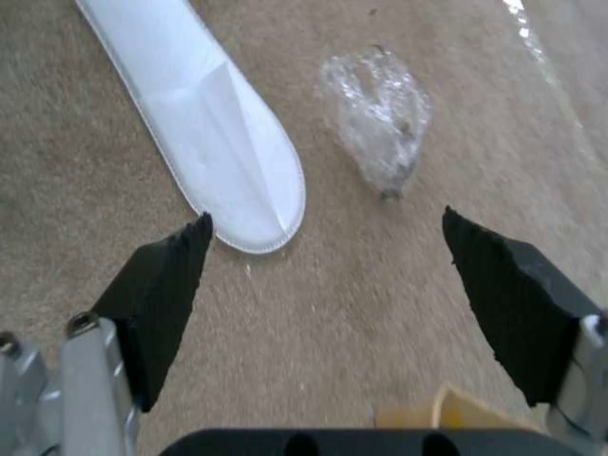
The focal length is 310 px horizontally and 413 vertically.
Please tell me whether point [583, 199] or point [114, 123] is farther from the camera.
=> Point [583, 199]
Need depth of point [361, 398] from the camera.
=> Approx. 28.7cm
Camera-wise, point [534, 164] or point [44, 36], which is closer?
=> Point [44, 36]
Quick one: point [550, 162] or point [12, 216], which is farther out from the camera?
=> Point [550, 162]
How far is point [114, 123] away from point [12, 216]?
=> Approx. 8.4cm
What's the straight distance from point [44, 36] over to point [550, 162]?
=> Approx. 66.0cm
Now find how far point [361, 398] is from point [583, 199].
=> Approx. 50.5cm
